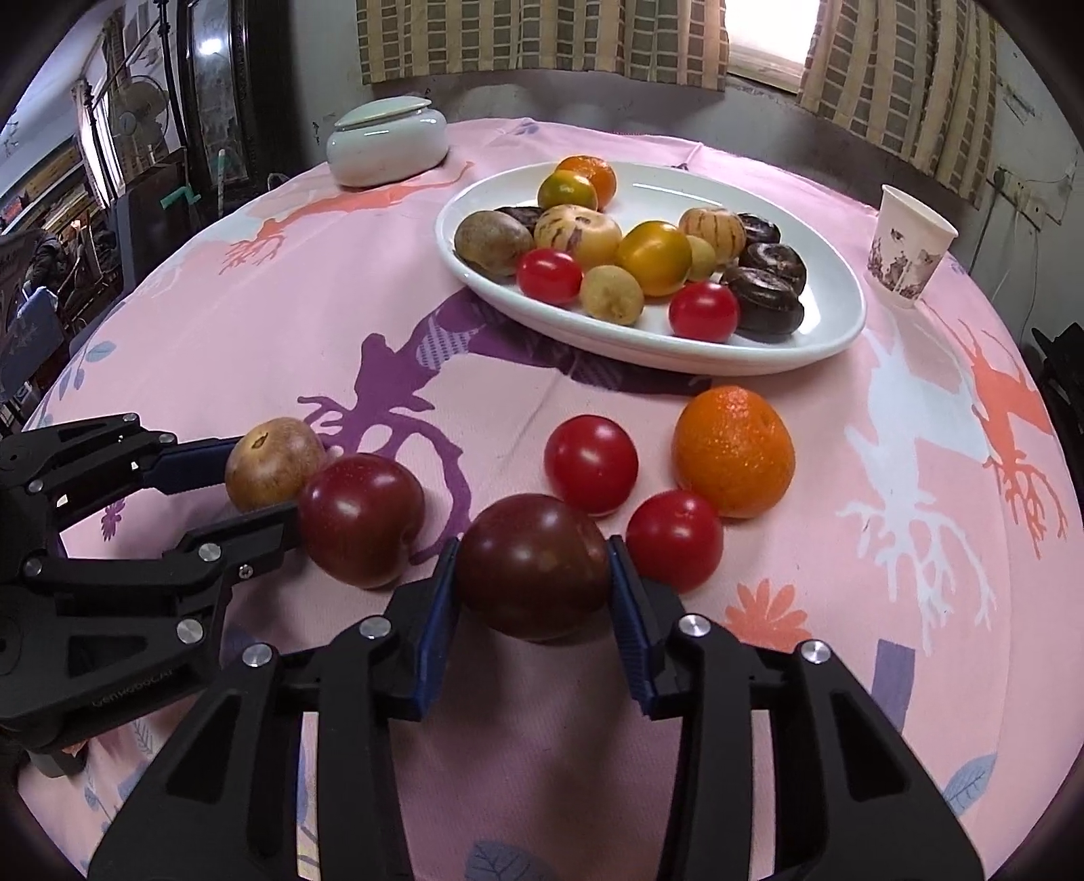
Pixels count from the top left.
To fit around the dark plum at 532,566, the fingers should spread 39mm.
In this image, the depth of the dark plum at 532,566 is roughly 94mm.
